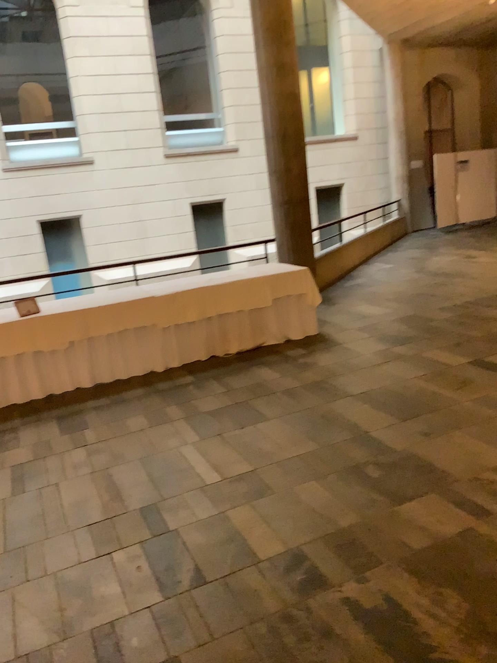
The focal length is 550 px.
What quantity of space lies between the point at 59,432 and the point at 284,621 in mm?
2596

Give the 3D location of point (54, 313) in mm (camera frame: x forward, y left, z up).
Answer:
(4965, 1735, 97)

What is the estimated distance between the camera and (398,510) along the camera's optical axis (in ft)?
8.61

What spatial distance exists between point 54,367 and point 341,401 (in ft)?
8.55

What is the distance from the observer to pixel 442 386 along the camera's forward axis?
409 cm

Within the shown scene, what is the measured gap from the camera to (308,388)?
4.39 metres

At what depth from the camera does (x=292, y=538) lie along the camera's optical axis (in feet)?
8.29

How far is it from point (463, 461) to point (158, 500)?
167 cm

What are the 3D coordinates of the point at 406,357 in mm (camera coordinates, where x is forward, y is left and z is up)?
(4785, -1378, -287)

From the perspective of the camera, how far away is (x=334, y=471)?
3064mm

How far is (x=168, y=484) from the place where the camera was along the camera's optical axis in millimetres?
3146

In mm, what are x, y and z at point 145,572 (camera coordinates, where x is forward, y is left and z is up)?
(2414, 447, -1084)

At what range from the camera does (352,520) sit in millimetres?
2600

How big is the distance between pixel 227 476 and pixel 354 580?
1.11 m

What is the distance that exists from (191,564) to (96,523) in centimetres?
67

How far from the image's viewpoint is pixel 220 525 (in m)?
2.69

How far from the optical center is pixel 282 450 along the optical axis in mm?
3396

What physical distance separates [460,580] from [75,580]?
1608 millimetres
